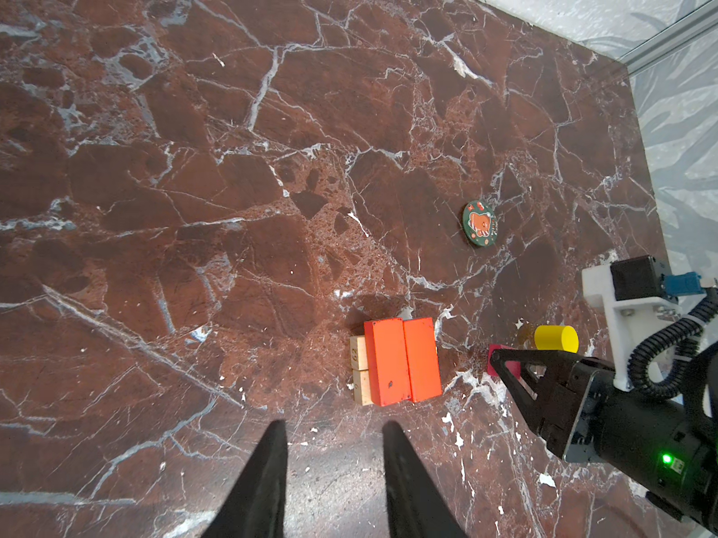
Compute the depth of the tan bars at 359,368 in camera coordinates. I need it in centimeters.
24.2 centimeters
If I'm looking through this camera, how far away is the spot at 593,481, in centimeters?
38.0 centimeters
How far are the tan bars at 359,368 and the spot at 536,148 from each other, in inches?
14.7 inches
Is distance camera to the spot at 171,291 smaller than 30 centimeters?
yes
